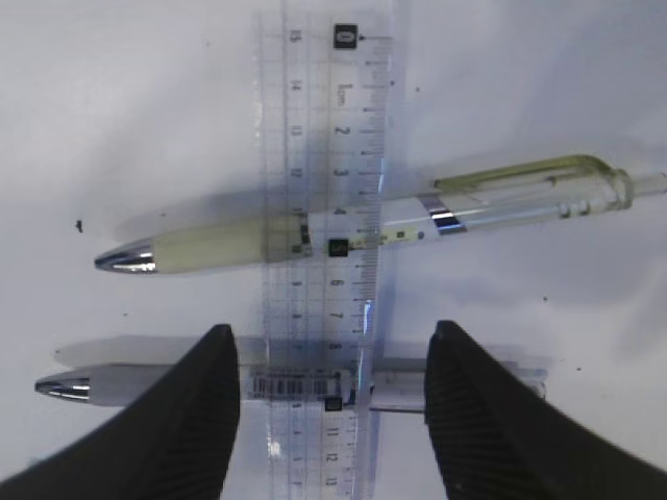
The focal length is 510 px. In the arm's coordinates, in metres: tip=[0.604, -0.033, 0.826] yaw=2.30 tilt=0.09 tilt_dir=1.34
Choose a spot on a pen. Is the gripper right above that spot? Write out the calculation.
Pen: pixel (573, 186)
Spot straight below the gripper: (325, 292)
Offset right in the image: about 0.064 m
Offset up in the image: about 0.028 m
Image right, in the arm's axes = (cos(yaw), sin(yaw)) = (cos(2.30), sin(2.30)) = (-0.666, 0.746)
Image up, in the arm's axes = (-sin(yaw), cos(yaw)) = (-0.746, -0.666)
Move = offset right * image right + offset up * image up = 0.064 * (-0.666, 0.746) + 0.028 * (-0.746, -0.666) = (-0.064, 0.029) m
Goal = tip + move = (0.604, -0.033) + (-0.064, 0.029) = (0.540, -0.004) m
Length of the move = sqrt((-0.064)^2 + 0.029^2) = 0.070 m
Lined up (within 0.02 m)? 0.070 >= 0.02, so no
